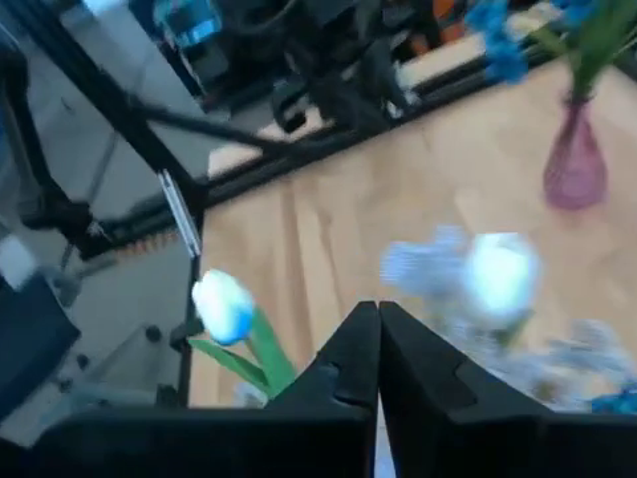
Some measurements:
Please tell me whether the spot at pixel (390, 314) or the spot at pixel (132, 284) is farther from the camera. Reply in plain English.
When the spot at pixel (390, 314) and the spot at pixel (132, 284) are compared by camera distance, the farther is the spot at pixel (132, 284).
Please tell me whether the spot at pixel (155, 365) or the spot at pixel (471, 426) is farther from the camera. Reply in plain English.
When the spot at pixel (155, 365) and the spot at pixel (471, 426) are compared by camera distance, the farther is the spot at pixel (155, 365).
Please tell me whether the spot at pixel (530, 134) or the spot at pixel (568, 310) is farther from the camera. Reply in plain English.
When the spot at pixel (530, 134) and the spot at pixel (568, 310) are compared by camera distance, the farther is the spot at pixel (530, 134).
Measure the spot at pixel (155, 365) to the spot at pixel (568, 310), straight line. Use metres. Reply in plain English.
The direct distance between the spot at pixel (155, 365) and the spot at pixel (568, 310) works out to 1.731 m.
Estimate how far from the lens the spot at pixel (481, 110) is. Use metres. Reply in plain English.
The spot at pixel (481, 110) appears at a camera distance of 0.692 m.
